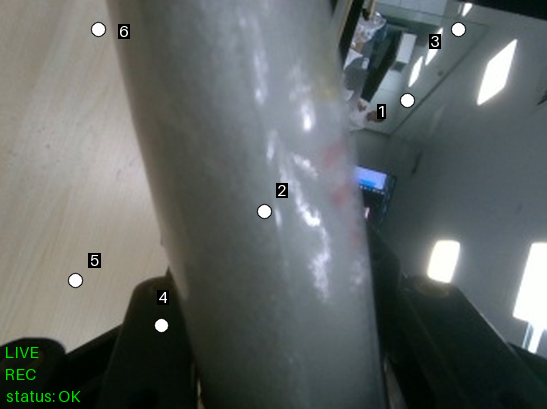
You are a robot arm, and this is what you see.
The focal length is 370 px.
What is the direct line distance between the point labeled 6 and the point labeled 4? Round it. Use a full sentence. The segment joining the point labeled 6 and the point labeled 4 has a length of 27 cm.
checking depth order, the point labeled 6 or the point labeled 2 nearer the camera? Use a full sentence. Between the point labeled 2 and the point labeled 6, the nearer to the camera turns out to be the point labeled 2.
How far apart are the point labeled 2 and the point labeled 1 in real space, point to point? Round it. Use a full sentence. The real-world distance between the point labeled 2 and the point labeled 1 is approximately 374 cm.
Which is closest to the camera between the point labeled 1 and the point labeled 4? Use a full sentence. Looking at the point labeled 1 and the point labeled 4, the camera sits closer to the point labeled 4.
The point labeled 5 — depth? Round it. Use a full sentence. Seen from the camera, the point labeled 5 lies at a depth of 33 cm.
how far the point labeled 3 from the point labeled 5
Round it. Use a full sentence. Measured point to point, the point labeled 3 and the point labeled 5 are 386 cm apart.
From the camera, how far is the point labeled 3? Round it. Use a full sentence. The camera is separated from the point labeled 3 by 336 cm.
